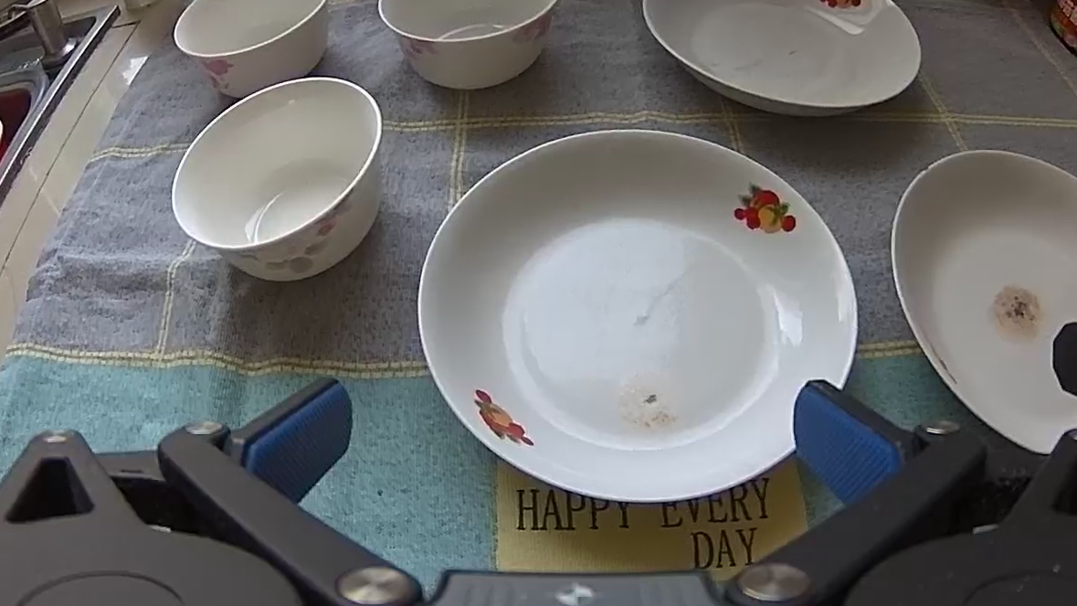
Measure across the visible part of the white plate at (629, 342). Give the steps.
Physical span ≈ 18.0 cm
Edge pixels: (418, 316), (856, 316)
Span in the image = 856 − 418 = 438 px
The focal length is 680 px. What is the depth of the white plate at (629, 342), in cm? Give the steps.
Depth = focal length × physical span / span in the image = 680 × 18.0 / 438 = 27.9 cm
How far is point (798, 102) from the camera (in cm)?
34.8
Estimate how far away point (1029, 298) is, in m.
0.29
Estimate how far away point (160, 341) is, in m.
0.29
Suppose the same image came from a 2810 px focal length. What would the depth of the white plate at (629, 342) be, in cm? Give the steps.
Depth = focal length × physical span / span in the image = 2810 × 18.0 / 438 = 115.5 cm
